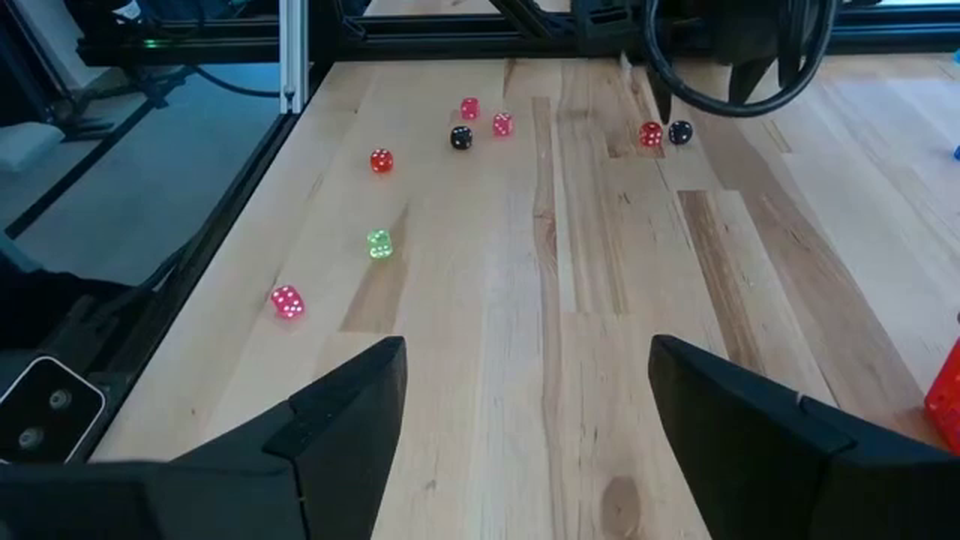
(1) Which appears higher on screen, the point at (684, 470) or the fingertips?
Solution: The fingertips.
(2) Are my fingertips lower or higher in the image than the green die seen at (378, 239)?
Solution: Lower.
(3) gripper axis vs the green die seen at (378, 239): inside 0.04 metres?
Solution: No.
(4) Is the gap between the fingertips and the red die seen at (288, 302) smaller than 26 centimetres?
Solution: Yes.
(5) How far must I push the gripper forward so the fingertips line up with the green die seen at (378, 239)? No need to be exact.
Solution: 8 inches.
